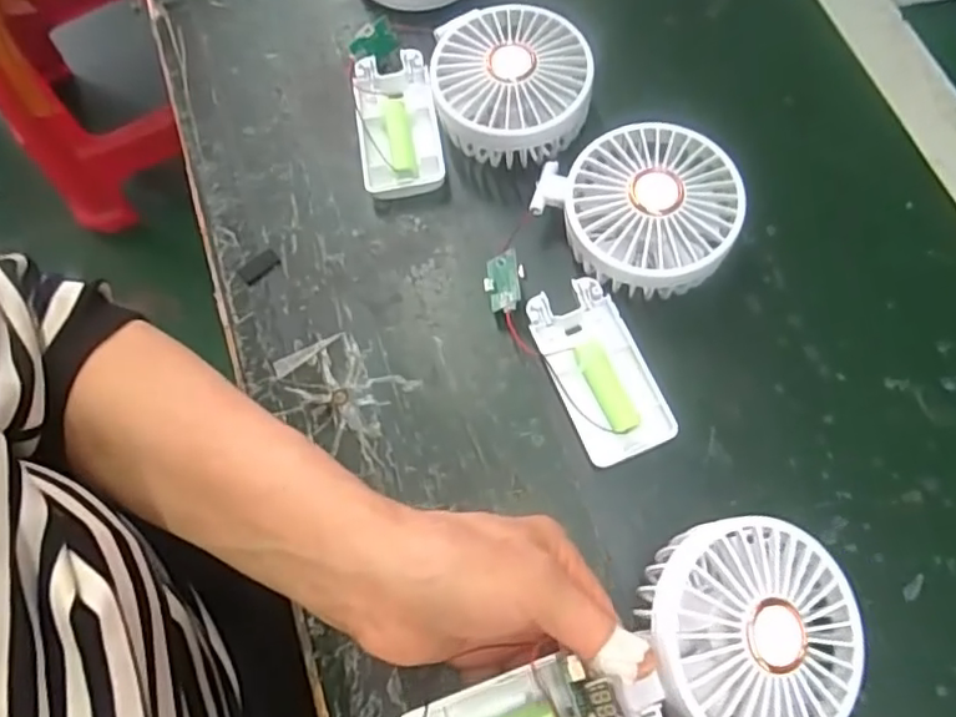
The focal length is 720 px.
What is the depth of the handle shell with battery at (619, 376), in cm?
36.2
